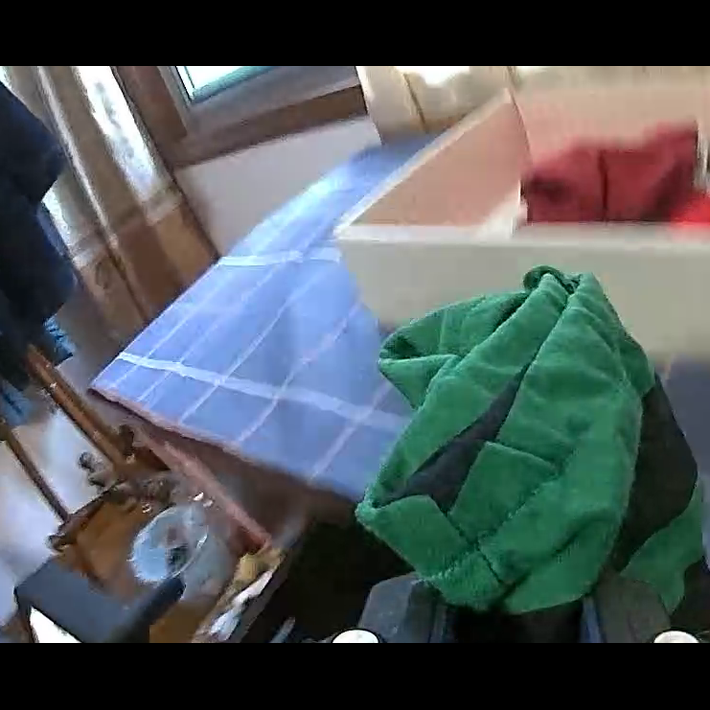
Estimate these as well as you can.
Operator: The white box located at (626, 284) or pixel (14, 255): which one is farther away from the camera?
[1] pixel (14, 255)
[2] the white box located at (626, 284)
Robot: 1
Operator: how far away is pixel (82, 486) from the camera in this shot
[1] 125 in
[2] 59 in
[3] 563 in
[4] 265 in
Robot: 2
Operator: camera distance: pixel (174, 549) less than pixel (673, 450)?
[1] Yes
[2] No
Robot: 2
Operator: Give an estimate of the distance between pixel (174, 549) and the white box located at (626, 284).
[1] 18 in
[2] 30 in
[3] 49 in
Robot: 3
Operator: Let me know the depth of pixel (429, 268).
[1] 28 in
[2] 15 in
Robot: 2
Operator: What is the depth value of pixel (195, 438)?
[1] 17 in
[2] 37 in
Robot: 1
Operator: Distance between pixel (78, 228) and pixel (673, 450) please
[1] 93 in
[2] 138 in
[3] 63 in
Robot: 3
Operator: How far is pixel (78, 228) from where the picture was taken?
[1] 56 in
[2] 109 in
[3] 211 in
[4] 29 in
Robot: 1
